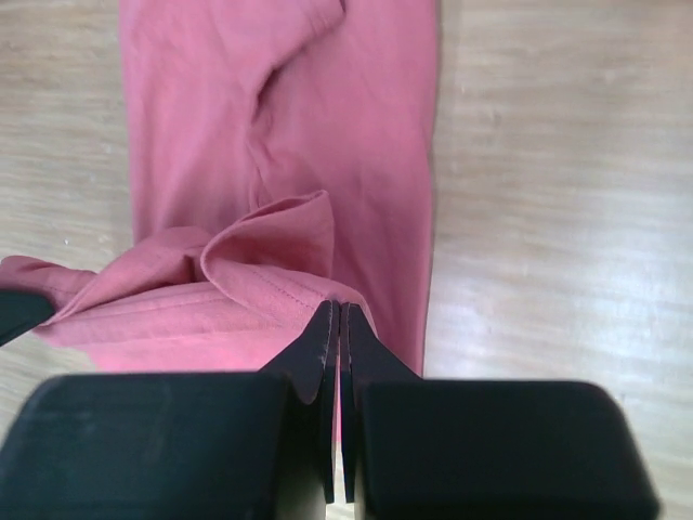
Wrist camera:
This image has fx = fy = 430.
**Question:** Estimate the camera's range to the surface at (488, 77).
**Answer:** approximately 8.9 inches

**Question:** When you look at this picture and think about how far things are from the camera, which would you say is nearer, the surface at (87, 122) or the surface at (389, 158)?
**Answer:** the surface at (389, 158)

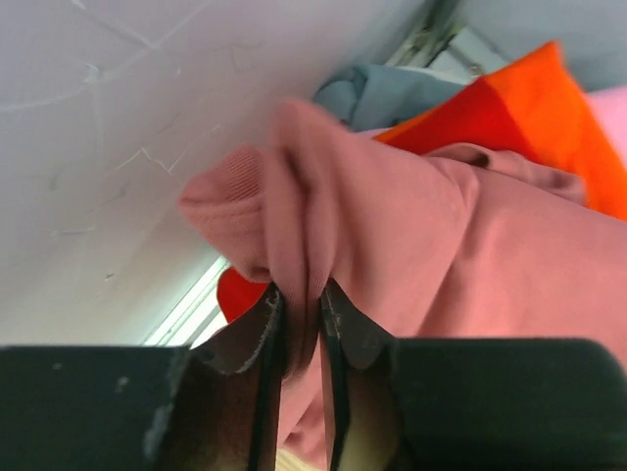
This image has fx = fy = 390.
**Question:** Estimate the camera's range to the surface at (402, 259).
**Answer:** approximately 6.0 inches

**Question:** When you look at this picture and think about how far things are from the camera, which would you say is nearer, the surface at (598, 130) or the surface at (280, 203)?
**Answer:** the surface at (280, 203)

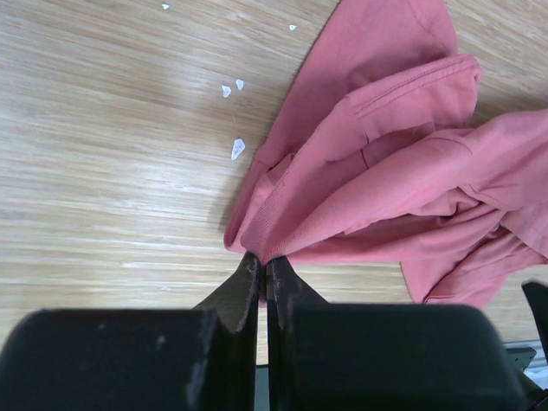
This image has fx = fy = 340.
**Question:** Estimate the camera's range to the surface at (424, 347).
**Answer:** approximately 1.3 inches

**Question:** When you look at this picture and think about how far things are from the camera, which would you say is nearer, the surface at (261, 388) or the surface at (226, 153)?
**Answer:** the surface at (261, 388)

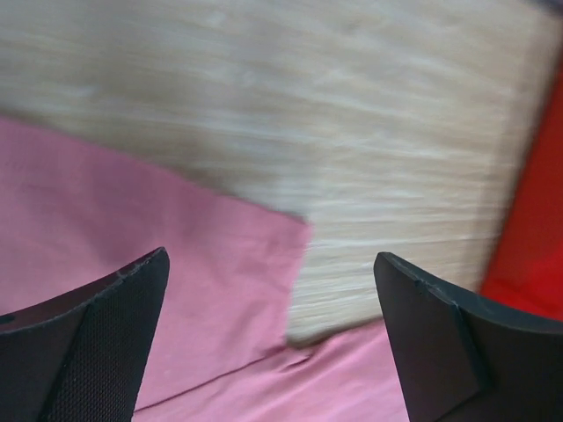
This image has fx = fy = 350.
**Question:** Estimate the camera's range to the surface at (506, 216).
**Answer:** approximately 11.7 inches

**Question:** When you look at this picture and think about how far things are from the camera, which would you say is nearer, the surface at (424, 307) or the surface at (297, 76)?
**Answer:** the surface at (424, 307)

